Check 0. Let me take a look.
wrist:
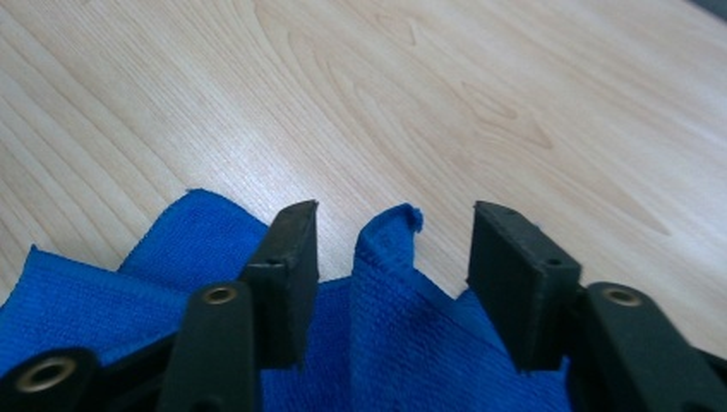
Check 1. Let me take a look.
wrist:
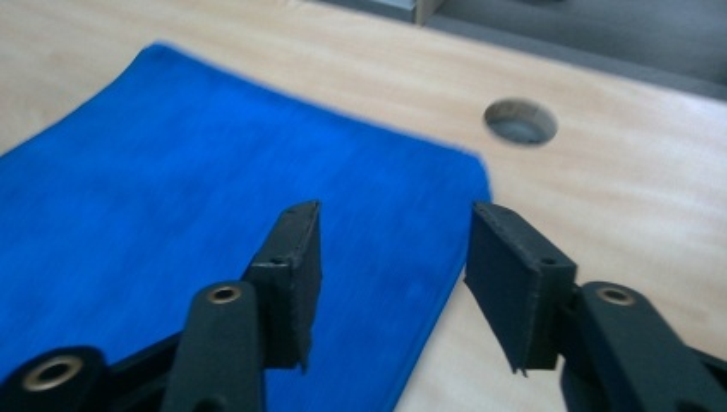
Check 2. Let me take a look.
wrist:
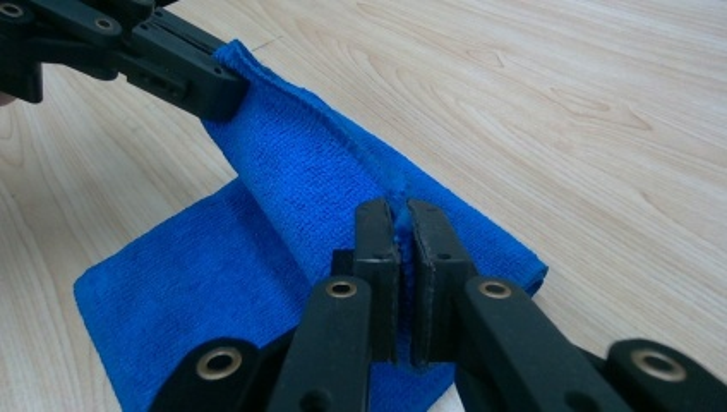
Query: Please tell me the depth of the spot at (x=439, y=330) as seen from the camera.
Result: 7.8cm
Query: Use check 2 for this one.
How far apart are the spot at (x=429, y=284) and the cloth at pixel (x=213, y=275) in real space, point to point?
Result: 13.4cm
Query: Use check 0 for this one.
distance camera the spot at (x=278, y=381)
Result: 12.3cm
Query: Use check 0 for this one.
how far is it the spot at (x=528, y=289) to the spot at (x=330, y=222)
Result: 11.2cm
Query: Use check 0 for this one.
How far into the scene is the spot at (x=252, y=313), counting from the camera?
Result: 6.3cm
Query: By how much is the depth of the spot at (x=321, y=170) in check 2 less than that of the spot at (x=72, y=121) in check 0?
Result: 5.5cm
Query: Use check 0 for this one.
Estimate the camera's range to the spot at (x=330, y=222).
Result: 17.3cm
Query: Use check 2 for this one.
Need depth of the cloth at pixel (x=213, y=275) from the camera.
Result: 17.8cm
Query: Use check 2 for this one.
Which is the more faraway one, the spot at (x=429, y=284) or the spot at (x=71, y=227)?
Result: The spot at (x=71, y=227)
